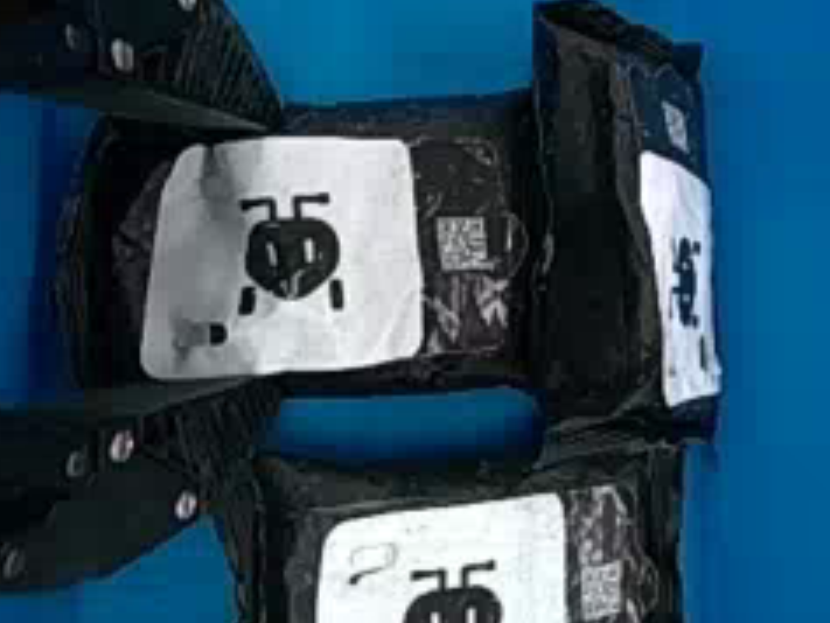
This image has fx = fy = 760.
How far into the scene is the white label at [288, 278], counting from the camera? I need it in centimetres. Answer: Looks like 17.4 cm.
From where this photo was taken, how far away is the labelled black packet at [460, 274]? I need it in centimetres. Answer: Approximately 19.1 cm.
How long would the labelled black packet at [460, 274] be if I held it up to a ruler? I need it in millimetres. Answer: About 108 mm.
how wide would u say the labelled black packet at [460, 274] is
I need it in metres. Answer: Something like 0.069 m.
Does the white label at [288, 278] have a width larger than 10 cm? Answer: no
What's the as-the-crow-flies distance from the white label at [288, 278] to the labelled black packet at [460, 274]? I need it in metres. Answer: approx 0.041 m
